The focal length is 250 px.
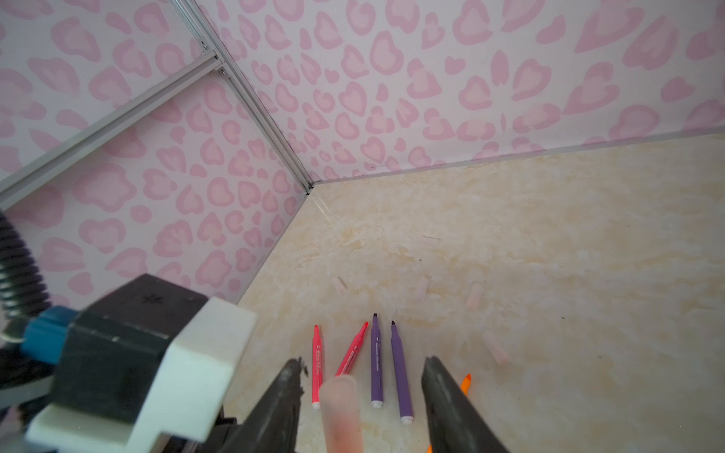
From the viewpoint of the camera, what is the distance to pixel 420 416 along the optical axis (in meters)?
0.310

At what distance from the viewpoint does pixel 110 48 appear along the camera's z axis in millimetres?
490

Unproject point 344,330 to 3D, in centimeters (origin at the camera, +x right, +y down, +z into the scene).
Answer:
(-2.7, 16.4, 43.2)

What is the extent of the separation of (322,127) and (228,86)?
0.263 m

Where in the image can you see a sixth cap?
(341,412)

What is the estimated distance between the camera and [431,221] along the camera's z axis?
19.83 inches

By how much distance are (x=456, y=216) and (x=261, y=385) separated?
44.8cm

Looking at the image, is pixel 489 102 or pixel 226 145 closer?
pixel 489 102

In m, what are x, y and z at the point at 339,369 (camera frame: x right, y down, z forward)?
(-0.031, 0.198, 0.378)

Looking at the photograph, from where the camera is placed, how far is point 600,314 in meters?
0.296

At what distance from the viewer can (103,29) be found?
482 mm

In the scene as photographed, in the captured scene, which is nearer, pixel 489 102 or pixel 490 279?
pixel 490 279

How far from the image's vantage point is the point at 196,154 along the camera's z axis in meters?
0.616

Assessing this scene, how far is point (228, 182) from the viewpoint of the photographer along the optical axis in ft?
2.223

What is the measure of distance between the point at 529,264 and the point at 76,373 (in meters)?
0.440

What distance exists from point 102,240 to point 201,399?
0.608 m

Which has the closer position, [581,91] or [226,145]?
[581,91]

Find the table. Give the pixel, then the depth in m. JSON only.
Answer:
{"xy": [589, 235], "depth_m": 0.356}

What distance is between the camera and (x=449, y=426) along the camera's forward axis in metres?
0.066
